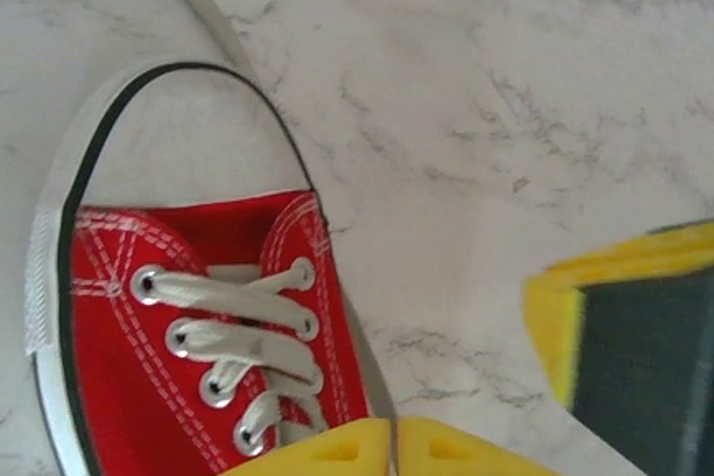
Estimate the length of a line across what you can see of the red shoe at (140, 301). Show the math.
Real size ≈ 8.8 cm
Edge pixels: (29, 342), (328, 234)
Size in pixels = √((328 − 29)² + (342 − 234)²) = 318 px
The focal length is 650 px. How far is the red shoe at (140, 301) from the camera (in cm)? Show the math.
Distance = focal length × real size ÷ size in pixels = 650 × 8.8 ÷ 318 = 18.0 cm
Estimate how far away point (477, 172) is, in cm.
31.5
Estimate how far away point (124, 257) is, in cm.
16.7
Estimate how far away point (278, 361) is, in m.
0.167
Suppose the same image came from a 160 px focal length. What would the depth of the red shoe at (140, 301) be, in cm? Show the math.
Distance = focal length × real size ÷ size in pixels = 160 × 8.8 ÷ 318 = 4.4 cm
